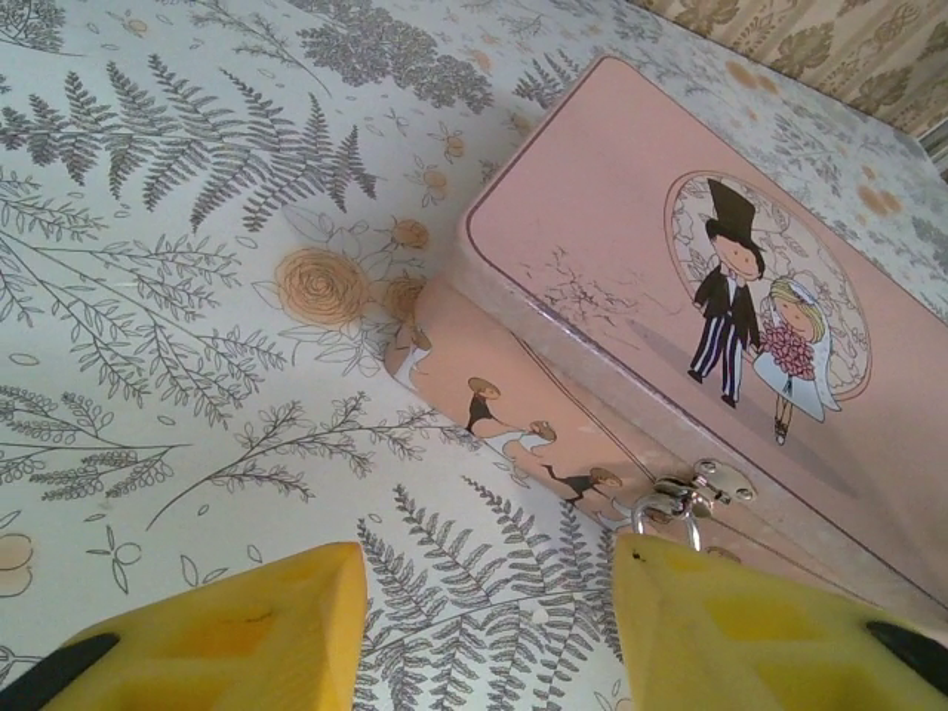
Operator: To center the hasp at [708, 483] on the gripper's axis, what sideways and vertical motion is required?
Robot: 7.6 centimetres right and 5.2 centimetres down
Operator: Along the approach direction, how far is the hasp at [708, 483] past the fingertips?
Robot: 8.8 centimetres
